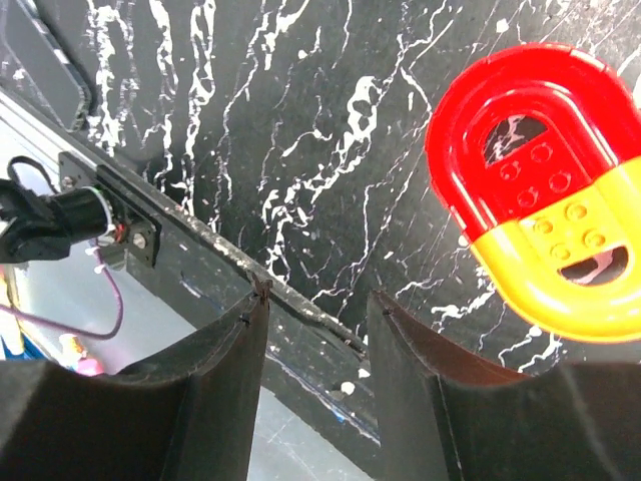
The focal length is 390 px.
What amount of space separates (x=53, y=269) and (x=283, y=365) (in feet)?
1.65

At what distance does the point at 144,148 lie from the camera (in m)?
0.42

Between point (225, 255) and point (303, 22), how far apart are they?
23.7 cm

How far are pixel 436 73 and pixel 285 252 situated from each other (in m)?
0.20

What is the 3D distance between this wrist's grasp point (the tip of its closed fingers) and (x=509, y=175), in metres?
0.12

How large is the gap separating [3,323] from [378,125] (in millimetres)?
990

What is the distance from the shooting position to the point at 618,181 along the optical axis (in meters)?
0.18

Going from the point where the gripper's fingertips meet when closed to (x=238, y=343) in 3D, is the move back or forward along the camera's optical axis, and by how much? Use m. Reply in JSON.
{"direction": "back", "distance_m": 0.053}

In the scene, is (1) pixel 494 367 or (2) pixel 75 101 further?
(2) pixel 75 101

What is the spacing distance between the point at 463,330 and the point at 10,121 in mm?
678

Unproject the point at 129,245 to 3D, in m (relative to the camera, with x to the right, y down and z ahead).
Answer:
(-0.244, 0.001, 0.499)

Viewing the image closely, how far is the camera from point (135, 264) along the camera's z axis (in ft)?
1.70

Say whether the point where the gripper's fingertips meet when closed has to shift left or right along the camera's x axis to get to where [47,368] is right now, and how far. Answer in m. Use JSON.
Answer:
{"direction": "left", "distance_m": 0.023}

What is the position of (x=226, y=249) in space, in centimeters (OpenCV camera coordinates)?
(-9.8, 0.5, 41.1)

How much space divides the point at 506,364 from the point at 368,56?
239 millimetres

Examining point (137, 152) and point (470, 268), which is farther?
point (137, 152)

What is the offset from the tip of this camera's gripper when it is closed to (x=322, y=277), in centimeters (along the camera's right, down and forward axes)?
(0.2, 0.9, 20.3)

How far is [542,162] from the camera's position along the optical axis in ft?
0.61

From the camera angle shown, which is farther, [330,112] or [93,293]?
[93,293]

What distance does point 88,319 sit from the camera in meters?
0.67

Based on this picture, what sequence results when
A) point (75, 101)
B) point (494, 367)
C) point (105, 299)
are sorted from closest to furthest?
point (494, 367) < point (75, 101) < point (105, 299)

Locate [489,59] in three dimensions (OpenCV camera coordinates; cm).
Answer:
(8.2, -9.0, 19.0)

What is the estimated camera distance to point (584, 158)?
7.11 inches

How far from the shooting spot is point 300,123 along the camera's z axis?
1.013 feet

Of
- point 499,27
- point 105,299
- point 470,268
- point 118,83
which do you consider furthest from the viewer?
point 105,299

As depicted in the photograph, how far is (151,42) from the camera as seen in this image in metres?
0.36

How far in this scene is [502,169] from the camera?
0.20m
